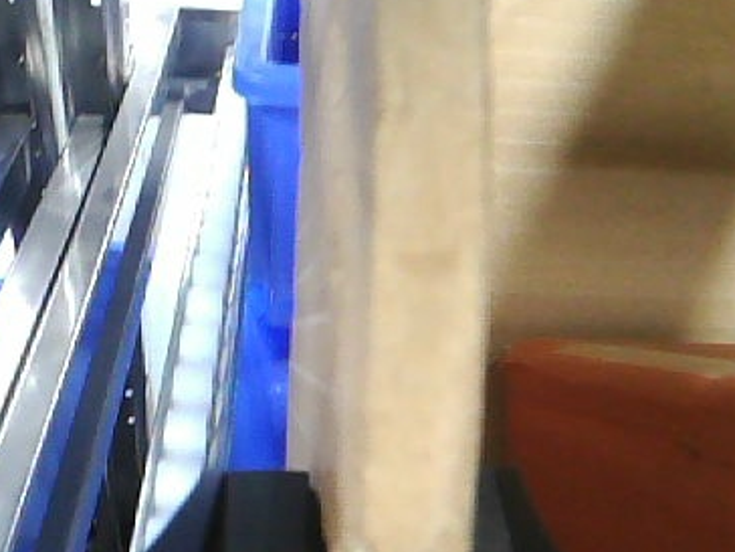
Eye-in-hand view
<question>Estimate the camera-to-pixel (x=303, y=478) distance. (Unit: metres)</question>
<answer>0.104 m</answer>
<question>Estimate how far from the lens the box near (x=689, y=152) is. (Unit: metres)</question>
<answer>0.295 m</answer>
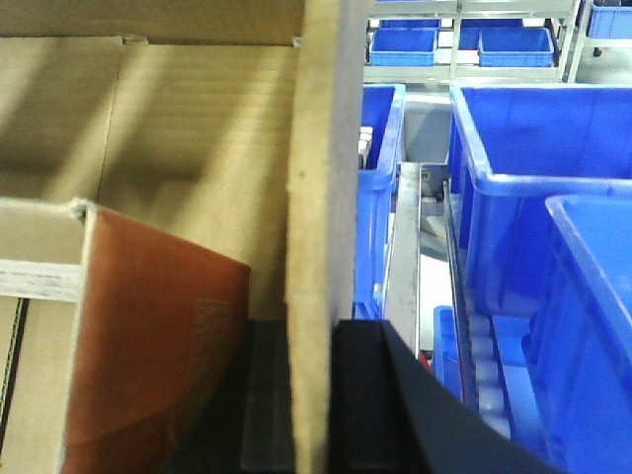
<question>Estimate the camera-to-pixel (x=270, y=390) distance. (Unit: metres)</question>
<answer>0.085 m</answer>
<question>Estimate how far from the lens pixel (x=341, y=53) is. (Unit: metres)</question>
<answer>0.084 m</answer>
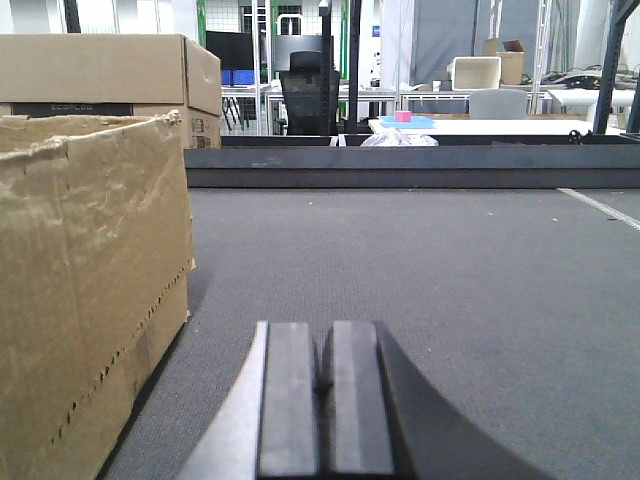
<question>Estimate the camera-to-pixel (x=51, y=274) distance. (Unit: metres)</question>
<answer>0.244 m</answer>
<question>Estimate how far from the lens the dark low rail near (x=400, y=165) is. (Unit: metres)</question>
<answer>1.055 m</answer>
